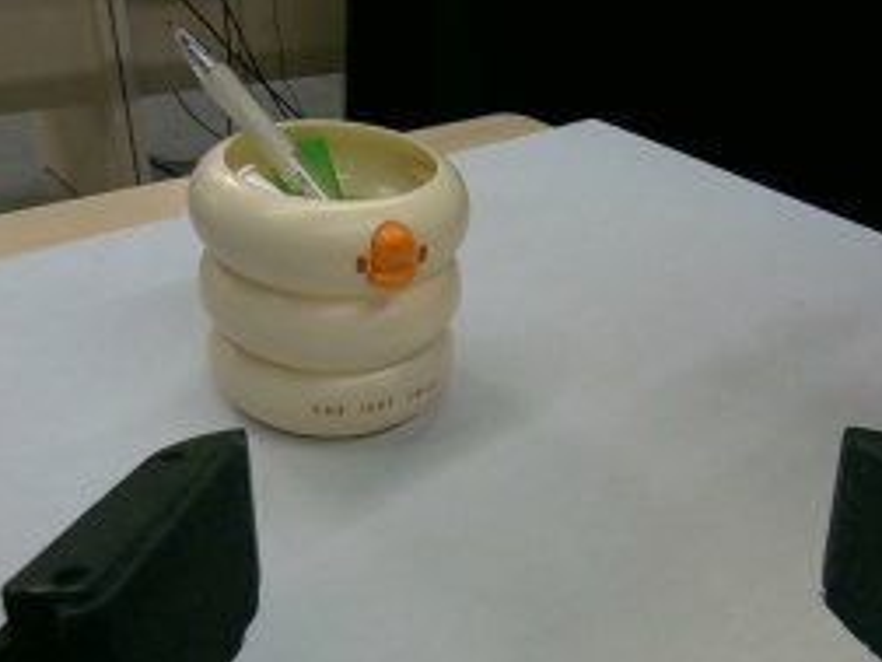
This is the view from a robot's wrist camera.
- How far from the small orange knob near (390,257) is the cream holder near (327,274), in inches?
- approx. 0.9 inches
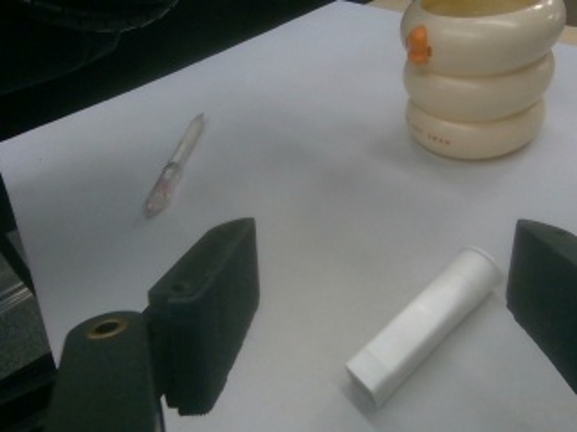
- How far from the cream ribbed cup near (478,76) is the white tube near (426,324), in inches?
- approx. 6.1 inches
